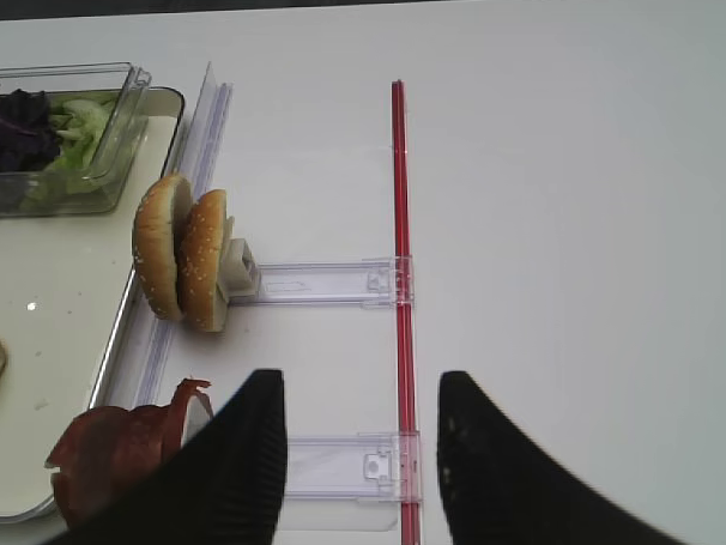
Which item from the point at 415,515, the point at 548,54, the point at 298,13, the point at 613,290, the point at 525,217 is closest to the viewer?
the point at 415,515

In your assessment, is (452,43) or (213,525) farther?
(452,43)

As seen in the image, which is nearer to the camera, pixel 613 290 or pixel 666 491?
pixel 666 491

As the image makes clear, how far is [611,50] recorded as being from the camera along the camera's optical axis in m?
0.557

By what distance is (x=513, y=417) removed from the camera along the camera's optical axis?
1.155ft

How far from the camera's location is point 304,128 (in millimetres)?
516

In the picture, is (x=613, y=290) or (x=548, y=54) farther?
(x=548, y=54)

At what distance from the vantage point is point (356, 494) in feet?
1.089

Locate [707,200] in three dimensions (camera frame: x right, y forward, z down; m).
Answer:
(0.258, 0.441, -0.054)

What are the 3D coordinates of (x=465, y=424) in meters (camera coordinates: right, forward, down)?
(0.016, 0.094, 0.024)

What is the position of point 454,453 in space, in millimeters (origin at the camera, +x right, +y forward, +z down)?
(16, 102, 31)

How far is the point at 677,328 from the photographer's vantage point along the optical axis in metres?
0.381

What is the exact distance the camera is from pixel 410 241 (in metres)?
0.435

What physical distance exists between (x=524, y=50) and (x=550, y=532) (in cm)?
57.1

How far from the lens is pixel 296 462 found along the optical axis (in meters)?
0.343

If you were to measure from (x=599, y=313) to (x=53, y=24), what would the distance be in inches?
24.95

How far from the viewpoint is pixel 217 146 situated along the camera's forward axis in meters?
0.508

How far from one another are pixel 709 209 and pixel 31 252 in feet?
1.674

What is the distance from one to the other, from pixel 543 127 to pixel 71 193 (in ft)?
1.264

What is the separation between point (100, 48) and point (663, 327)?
0.586 meters

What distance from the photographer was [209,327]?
1.185 feet

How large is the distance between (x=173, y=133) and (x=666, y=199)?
0.412 m

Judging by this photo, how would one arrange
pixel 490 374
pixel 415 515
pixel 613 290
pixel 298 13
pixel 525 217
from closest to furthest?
1. pixel 415 515
2. pixel 490 374
3. pixel 613 290
4. pixel 525 217
5. pixel 298 13
